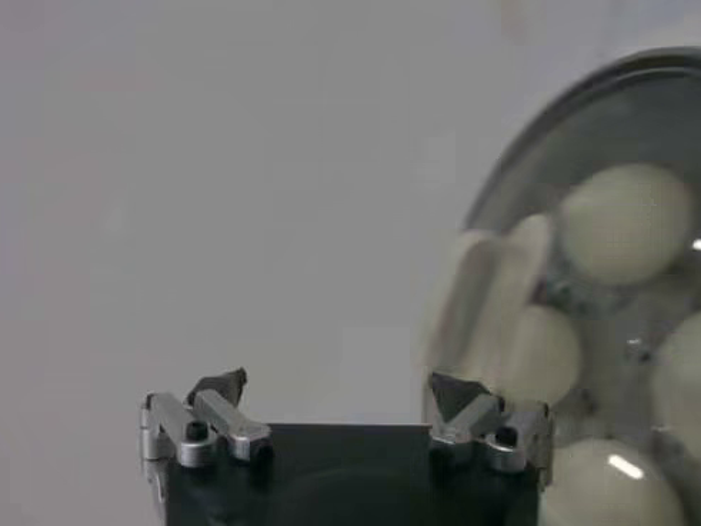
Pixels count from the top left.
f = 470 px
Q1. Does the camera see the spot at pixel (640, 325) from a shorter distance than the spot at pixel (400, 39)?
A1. yes

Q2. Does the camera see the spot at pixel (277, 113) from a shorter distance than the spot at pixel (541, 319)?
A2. no

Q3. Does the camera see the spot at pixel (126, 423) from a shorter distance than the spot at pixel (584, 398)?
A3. no

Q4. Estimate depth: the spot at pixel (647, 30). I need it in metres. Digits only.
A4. 0.578

